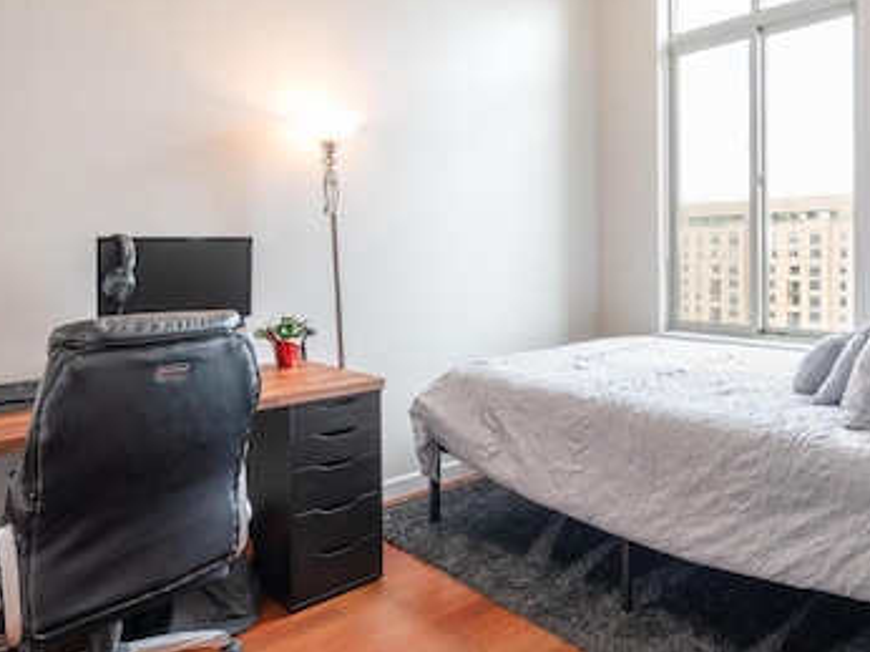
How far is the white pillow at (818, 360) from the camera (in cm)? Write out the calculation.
Opposite edges: (837, 333), (800, 395)
Physical size ≈ 26.4 cm
Size in pixels = sqrt((837 - 800)^2 + (395 - 333)^2) = 72 px
Focal length ≈ 660 px
Depth = focal length * physical size / size in pixels = 660 * 26.4 / 72 = 242.0 cm
